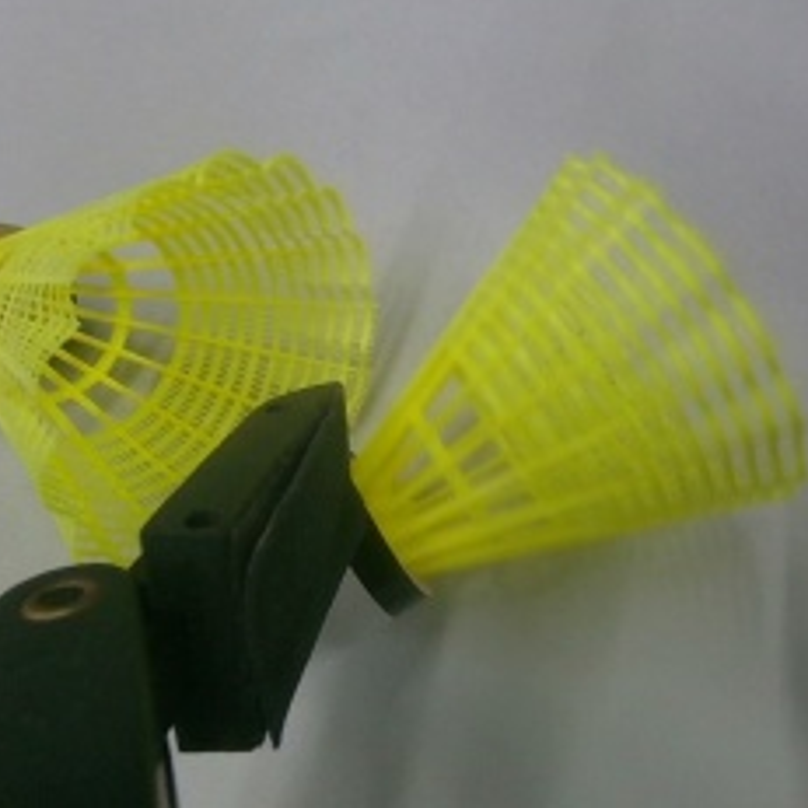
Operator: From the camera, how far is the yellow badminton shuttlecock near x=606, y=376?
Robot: about 106mm
